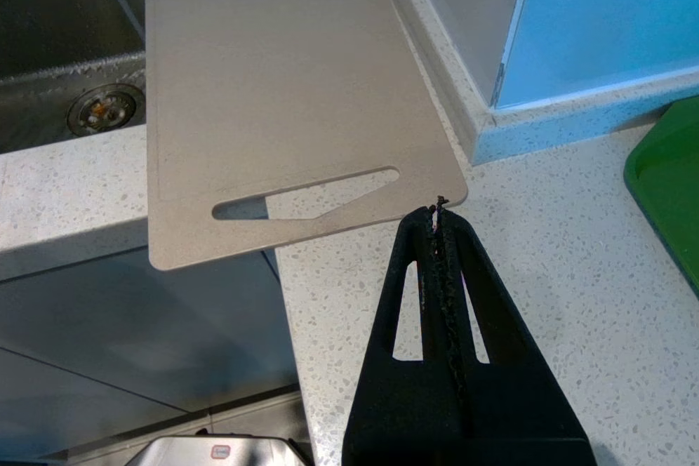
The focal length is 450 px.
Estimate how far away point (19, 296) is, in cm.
40.5
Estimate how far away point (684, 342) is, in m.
0.313
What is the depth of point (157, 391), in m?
0.797
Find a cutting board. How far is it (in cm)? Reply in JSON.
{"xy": [290, 103], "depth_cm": 40.2}
